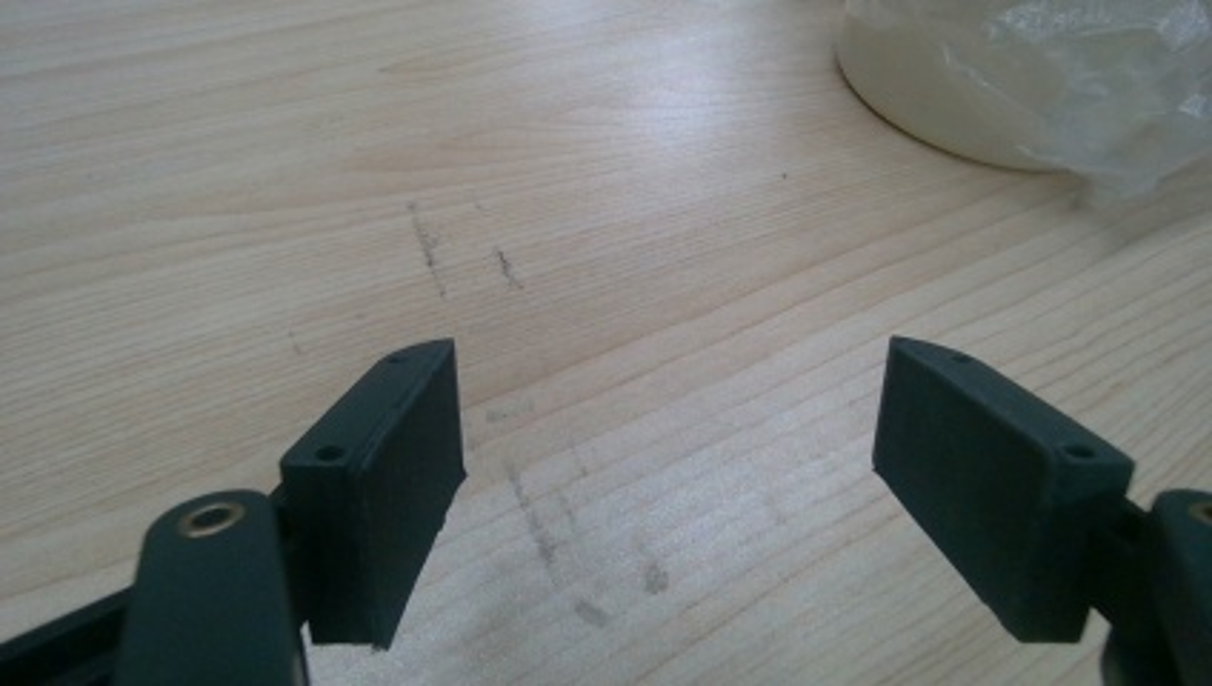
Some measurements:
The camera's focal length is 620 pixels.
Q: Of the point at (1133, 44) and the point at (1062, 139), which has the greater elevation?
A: The point at (1133, 44)
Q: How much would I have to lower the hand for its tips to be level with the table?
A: 5.1 centimetres
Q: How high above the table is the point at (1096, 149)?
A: 2.3 centimetres
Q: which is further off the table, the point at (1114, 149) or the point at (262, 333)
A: The point at (1114, 149)
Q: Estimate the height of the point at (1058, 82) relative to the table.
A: 4.5 centimetres
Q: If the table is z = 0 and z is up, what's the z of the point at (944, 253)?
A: 0.0 centimetres
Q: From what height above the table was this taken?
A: 14.8 centimetres
